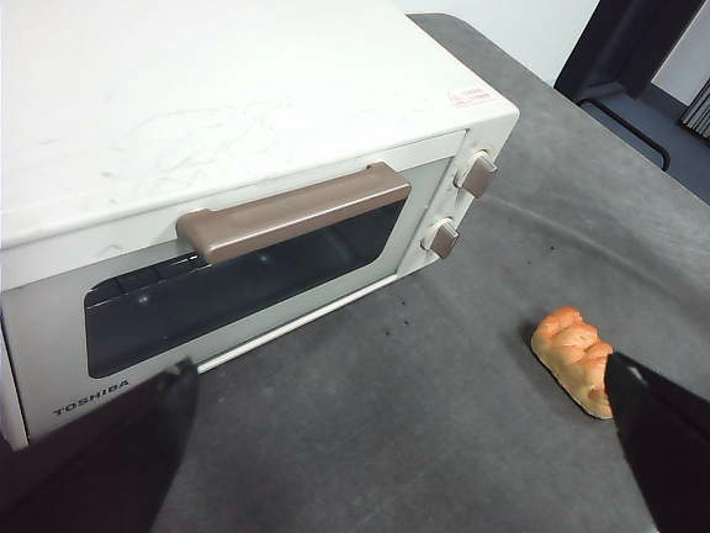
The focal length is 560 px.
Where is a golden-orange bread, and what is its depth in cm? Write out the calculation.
Pixel: (568, 344)
Opposite edges: (559, 383), (606, 343)
Size in pixels = √((606 − 559)² + (383 − 343)²) = 62 px
Real size ≈ 5.7 cm
Depth = focal length × real size / size in pixels = 560 × 5.7 / 62 = 51.5 cm
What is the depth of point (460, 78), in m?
0.436
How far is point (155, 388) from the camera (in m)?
0.103
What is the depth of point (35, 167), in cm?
24.0
